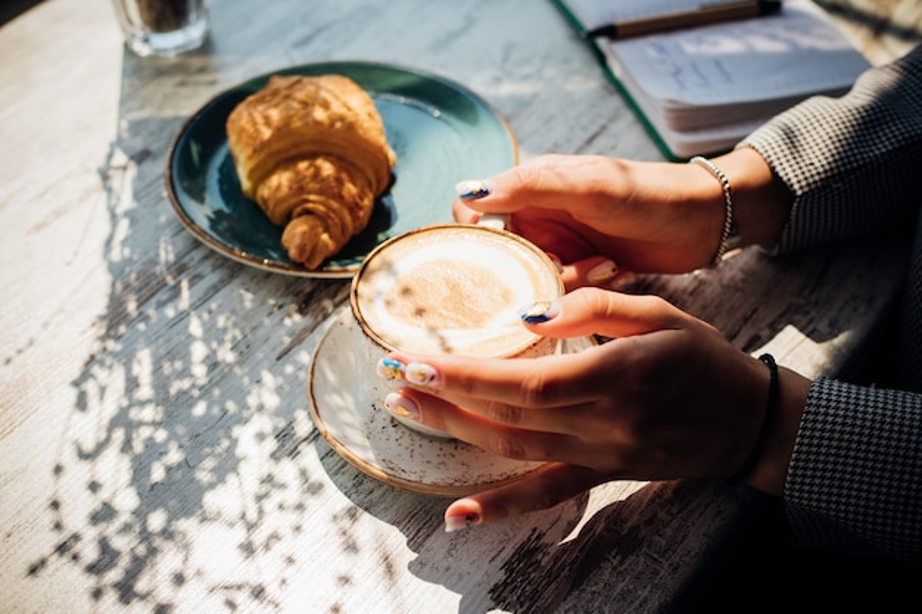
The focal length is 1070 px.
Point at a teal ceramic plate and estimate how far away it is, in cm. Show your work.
Position in the image: (420, 171)
Opposite edges: (173, 200), (508, 127)
Size in the image = √((508 − 173)² + (200 − 127)²) = 343 px
Real size ≈ 20.6 cm
Distance from the camera = focal length × real size ÷ size in the image = 1070 × 20.6 ÷ 343 = 64.3 cm
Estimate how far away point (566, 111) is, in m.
0.705
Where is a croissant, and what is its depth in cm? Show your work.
Position in the image: (311, 161)
Opposite edges: (290, 77), (335, 253)
Size in the image = √((335 − 290)² + (253 − 77)²) = 182 px
Real size ≈ 10.5 cm
Distance from the camera = focal length × real size ÷ size in the image = 1070 × 10.5 ÷ 182 = 61.7 cm
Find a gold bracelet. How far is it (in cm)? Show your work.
Position in the image: (728, 211)
Opposite edges: (710, 161), (722, 261)
Size in the image = √((722 − 710)² + (261 − 161)²) = 101 px
Real size ≈ 5.5 cm
Distance from the camera = focal length × real size ÷ size in the image = 1070 × 5.5 ÷ 101 = 58.3 cm
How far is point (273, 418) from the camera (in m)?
0.524
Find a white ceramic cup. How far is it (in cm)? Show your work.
Position in the image: (448, 299)
Opposite edges: (352, 329), (554, 265)
Size in the image = √((554 − 352)² + (329 − 265)²) = 212 px
Real size ≈ 9.8 cm
Distance from the camera = focal length × real size ÷ size in the image = 1070 × 9.8 ÷ 212 = 49.5 cm
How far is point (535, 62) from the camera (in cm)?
75.2
